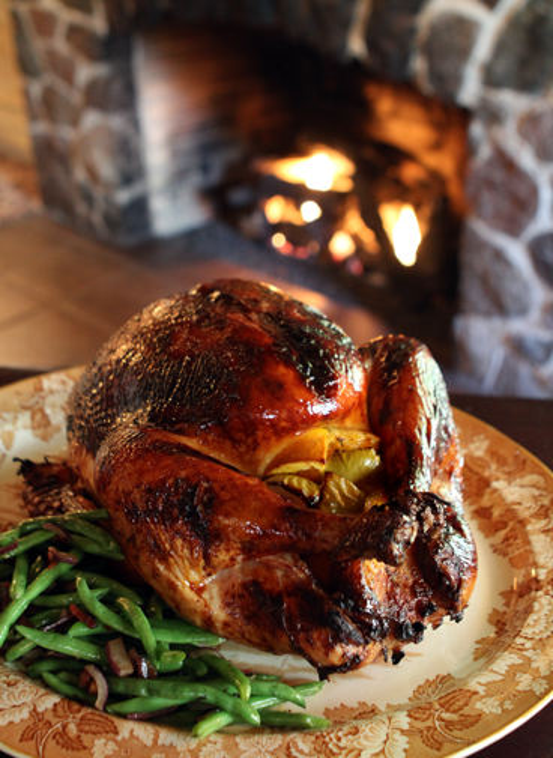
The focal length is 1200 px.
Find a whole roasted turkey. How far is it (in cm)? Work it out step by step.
Position in the image: (251, 457)
Edges: (107, 343), (459, 614)
Size in the image = sqrt((459 - 107)^2 + (614 - 343)^2) = 444 px
Physical size: about 30.5 cm
Distance = focal length * physical size / size in the image = 1200 * 30.5 / 444 = 82.4 cm
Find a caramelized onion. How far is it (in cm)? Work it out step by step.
Position in the image: (99, 685)
Edges: (92, 664), (104, 707)
Size in the image = sqrt((104 - 92)^2 + (707 - 664)^2) = 45 px
Physical size: about 2.9 cm
Distance = focal length * physical size / size in the image = 1200 * 2.9 / 45 = 77.3 cm
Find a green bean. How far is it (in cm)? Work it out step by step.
Position in the image: (184, 692)
Edges: (108, 677), (256, 710)
Size in the image = sqrt((256 - 108)^2 + (710 - 677)^2) = 152 px
Physical size: about 9.7 cm
Distance = focal length * physical size / size in the image = 1200 * 9.7 / 152 = 76.6 cm
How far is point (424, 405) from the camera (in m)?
0.871
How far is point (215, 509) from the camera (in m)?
0.782
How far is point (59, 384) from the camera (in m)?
1.114
